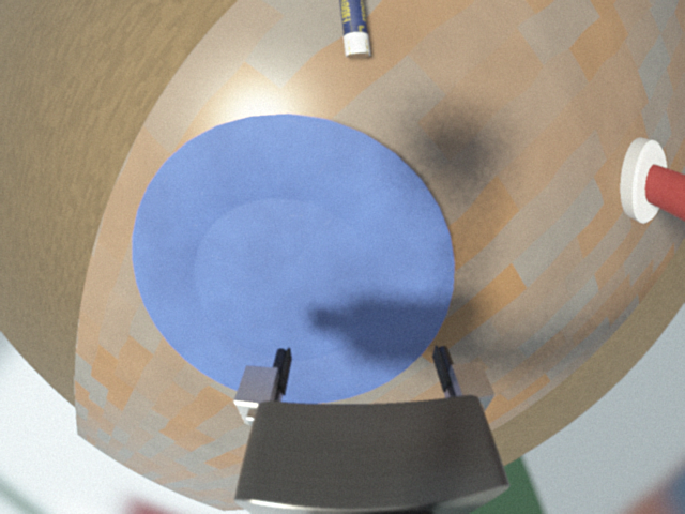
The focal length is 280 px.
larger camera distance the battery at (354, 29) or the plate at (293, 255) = plate
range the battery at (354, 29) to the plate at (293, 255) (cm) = 14.9
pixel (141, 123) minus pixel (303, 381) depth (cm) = 65.7
